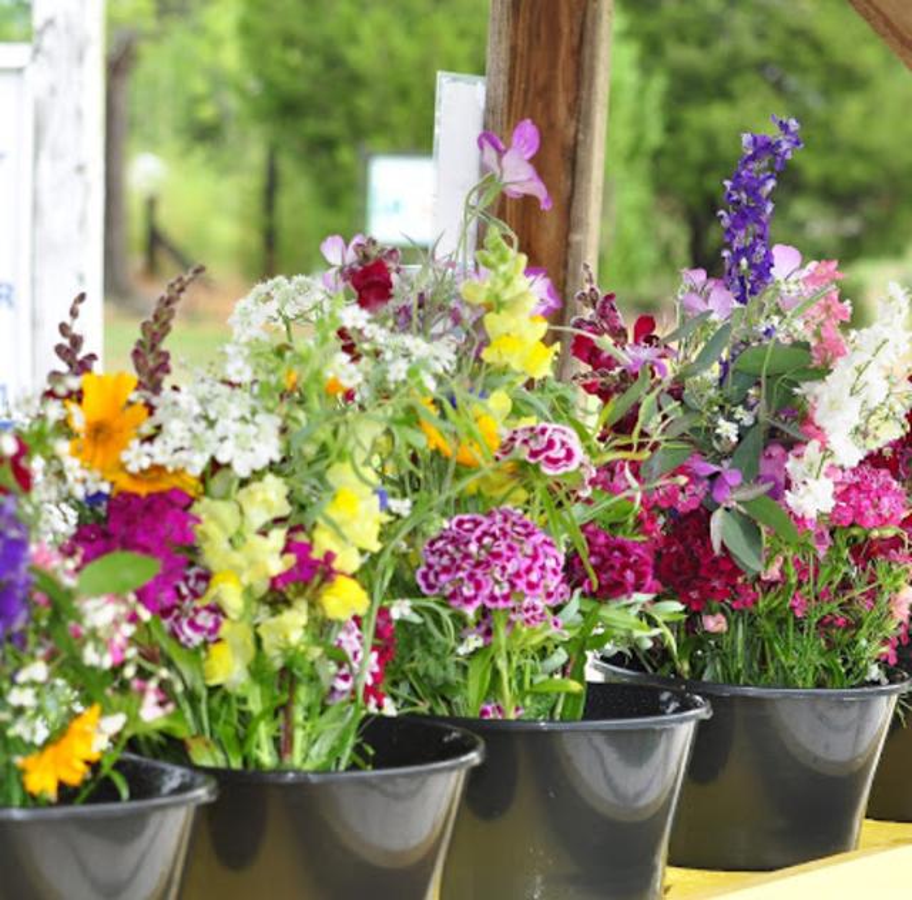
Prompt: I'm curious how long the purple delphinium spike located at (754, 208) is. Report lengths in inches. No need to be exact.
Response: about 6 in

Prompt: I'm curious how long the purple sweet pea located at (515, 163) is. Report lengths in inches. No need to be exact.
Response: about 3 in

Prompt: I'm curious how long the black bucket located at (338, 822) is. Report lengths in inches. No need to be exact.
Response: about 9 in

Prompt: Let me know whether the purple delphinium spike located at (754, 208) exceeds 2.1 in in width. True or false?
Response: false

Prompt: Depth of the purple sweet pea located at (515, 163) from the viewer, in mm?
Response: about 2476 mm

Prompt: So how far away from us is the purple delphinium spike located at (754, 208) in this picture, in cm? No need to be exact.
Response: about 265 cm

